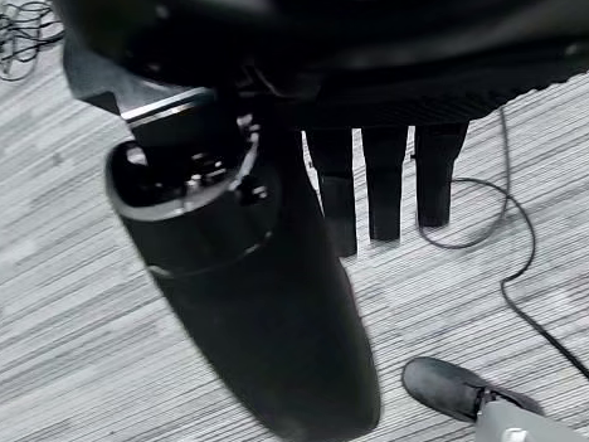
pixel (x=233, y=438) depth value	67 cm.
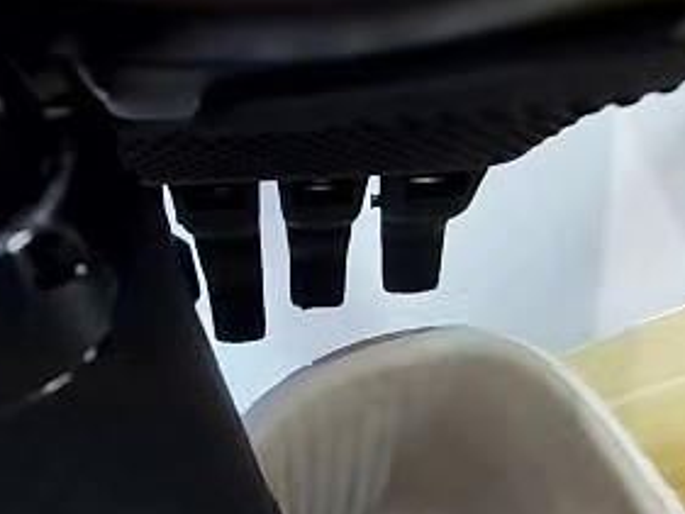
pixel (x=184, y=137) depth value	6 cm.
